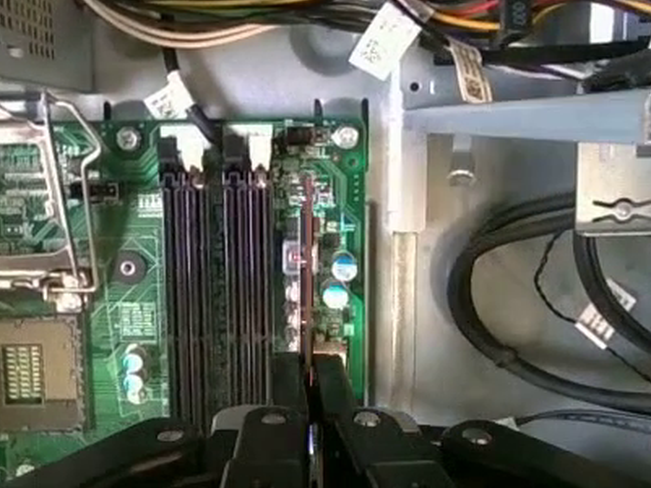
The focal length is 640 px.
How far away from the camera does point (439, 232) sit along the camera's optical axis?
23.7 centimetres

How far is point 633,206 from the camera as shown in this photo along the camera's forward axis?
183 mm

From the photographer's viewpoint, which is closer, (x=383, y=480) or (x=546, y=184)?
(x=383, y=480)

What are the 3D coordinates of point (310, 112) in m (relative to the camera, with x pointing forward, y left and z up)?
(0.220, 0.005, 0.045)

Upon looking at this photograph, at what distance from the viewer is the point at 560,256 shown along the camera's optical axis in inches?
9.57

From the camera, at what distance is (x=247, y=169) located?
0.652ft

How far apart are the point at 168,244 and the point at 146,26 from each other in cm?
7.0

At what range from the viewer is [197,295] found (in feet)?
0.696

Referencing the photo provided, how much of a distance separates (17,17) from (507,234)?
0.168m

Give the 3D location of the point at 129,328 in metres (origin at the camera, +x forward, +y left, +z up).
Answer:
(0.218, 0.068, -0.029)

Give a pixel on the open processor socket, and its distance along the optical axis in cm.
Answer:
(20, 370), 21.5 cm

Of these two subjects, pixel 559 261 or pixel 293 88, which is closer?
pixel 293 88

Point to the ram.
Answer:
(306,273)

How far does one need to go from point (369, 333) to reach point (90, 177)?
0.369 feet

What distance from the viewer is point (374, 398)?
23.9cm

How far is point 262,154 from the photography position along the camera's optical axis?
7.66 inches

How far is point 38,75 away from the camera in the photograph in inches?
6.20

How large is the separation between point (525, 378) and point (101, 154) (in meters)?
0.167

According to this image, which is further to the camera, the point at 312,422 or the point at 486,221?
the point at 486,221
